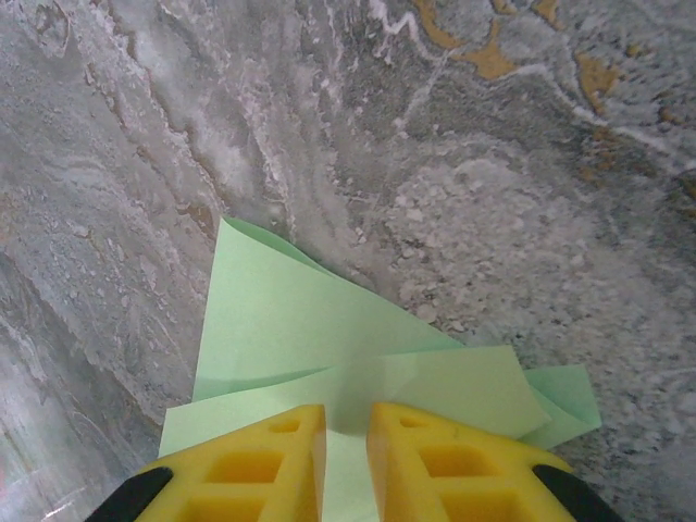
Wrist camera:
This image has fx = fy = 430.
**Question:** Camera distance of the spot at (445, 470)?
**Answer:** 7.2 cm

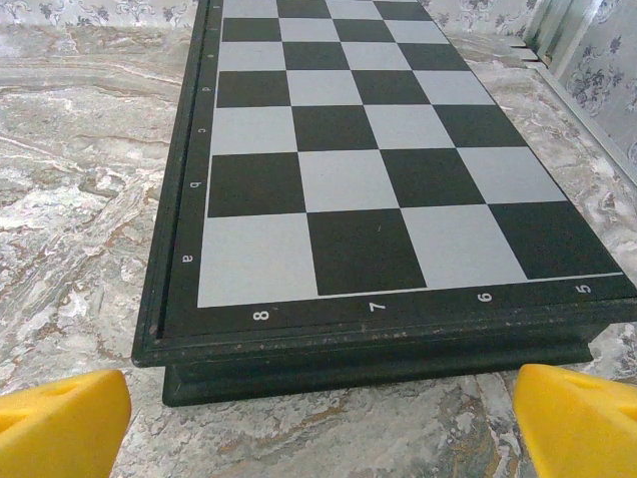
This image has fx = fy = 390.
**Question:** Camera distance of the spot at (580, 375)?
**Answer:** 8.3 cm

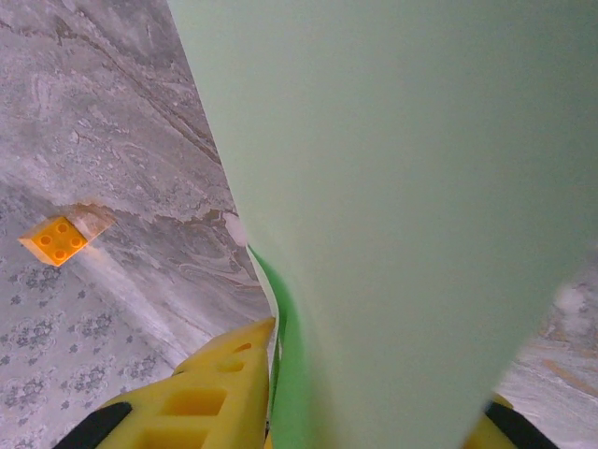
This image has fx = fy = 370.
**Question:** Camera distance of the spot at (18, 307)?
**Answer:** 53.3 cm

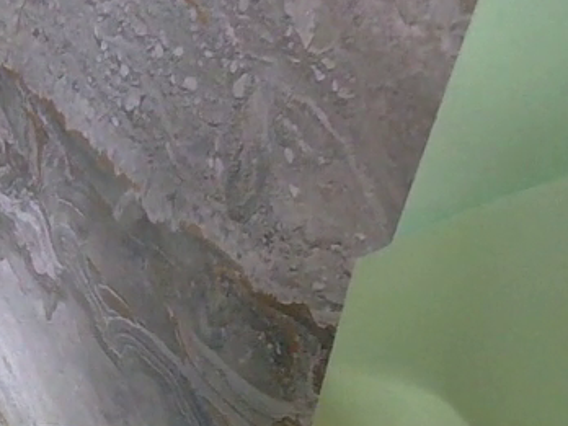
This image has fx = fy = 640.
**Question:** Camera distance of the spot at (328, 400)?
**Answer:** 12.4 cm

